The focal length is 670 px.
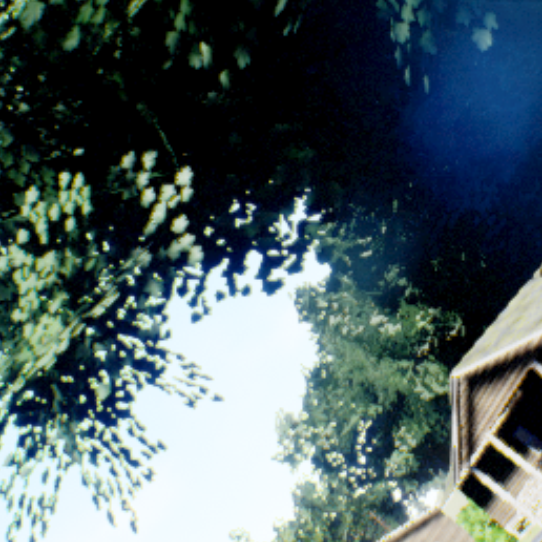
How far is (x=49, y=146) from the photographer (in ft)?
19.7

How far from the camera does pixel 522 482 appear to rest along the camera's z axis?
34217mm

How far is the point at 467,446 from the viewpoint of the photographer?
27.6 m

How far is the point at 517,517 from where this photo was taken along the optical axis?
36133mm

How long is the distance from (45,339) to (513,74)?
5309 millimetres

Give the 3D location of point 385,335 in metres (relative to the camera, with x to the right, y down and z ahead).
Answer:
(13.42, 6.91, 76.01)

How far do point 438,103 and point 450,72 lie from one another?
1.54 feet

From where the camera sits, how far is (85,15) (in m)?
4.86

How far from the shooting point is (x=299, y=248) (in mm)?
6051

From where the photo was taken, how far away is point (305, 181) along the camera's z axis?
5665 mm

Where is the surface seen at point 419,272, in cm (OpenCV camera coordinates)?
(1124, -6, 4912)

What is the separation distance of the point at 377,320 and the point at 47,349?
51187 millimetres

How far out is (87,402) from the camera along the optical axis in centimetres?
600

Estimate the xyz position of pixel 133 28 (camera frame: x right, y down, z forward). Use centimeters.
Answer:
(-109, -206, 581)

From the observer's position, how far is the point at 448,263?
4519 cm
